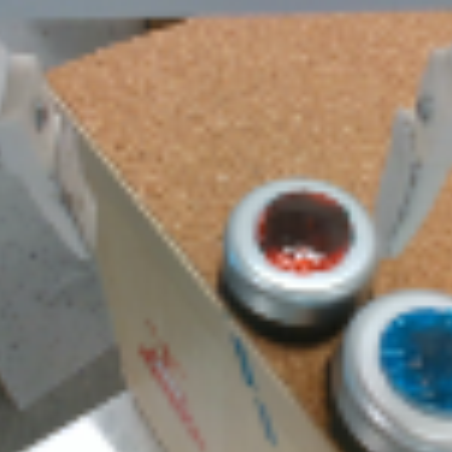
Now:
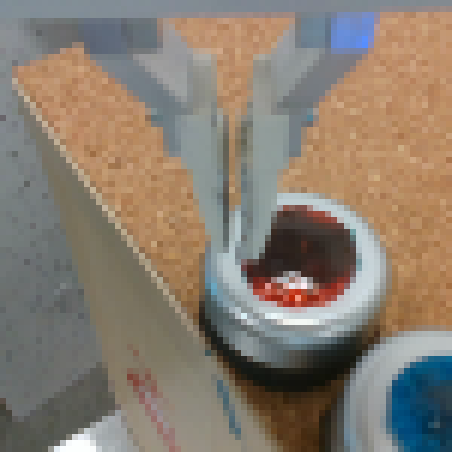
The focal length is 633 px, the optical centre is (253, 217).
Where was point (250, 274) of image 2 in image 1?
[263, 246]
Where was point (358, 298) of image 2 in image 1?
[355, 265]
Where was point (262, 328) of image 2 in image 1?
[275, 291]
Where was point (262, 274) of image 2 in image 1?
[274, 246]
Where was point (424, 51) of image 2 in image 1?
[410, 53]
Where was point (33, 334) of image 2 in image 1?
[36, 325]
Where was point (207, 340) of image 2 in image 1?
[226, 304]
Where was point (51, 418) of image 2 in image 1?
[54, 407]
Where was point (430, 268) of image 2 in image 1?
[416, 243]
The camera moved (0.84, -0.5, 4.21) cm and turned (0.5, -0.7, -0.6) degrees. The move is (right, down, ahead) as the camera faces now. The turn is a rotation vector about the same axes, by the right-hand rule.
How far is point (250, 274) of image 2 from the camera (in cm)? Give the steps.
Match in image 1: (263, 246)
Lens distortion: small
Without the rotation = (263, 246) rotated by (-0.5, 0.7, 0.6) degrees = (270, 252)
Shift in y = 252 − 274 = -22 px
Pixels from centre = 252 − 217 = 35 px
Depth = (focal length × move down − pixels from centre × move ahead) / shift = (633 × (-0.5) − 35 × 4.21) / (-22) = (-316.5 − 147.35) / (-22) = -463.85 / (-22) = 21.1 cm
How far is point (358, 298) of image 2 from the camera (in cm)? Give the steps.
Match in image 1: (355, 265)
Lens distortion: small
Without the rotation = (355, 265) rotated by (-0.5, 0.7, 0.6) degrees = (362, 272)
Shift in y = 272 − 298 = -26 px
Pixels from centre = 272 − 217 = 55 px
Depth = (focal length × move down − pixels from centre × move ahead) / shift = (633 × (-0.5) − 55 × 4.21) / (-26) = (-316.5 − 231.55) / (-26) = -548.05 / (-26) = 21.1 cm
